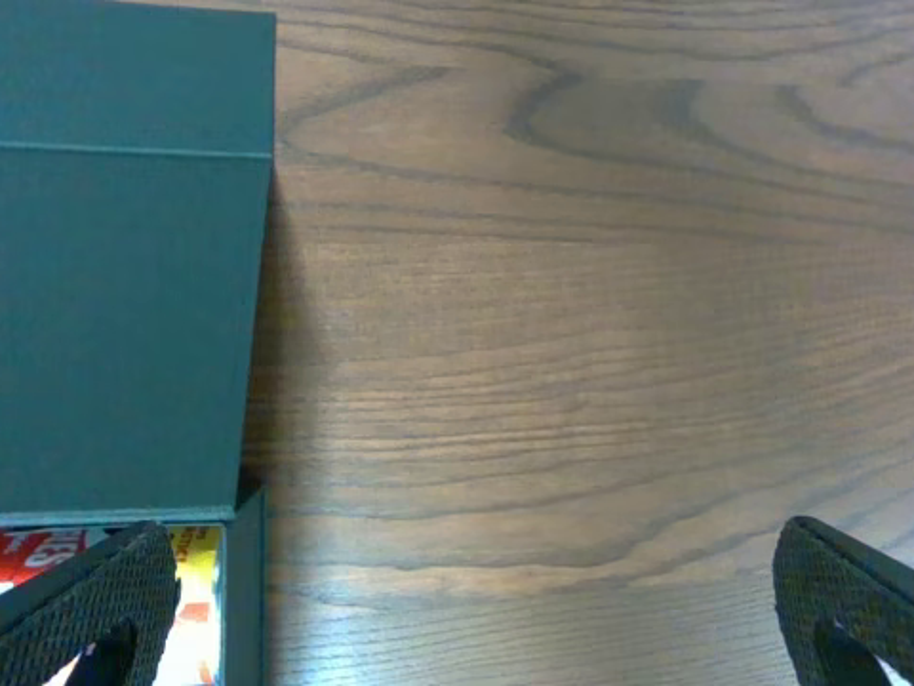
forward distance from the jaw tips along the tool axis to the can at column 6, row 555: 11.0 centimetres
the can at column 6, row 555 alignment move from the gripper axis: left: 18.0 centimetres, then down: 10.5 centimetres
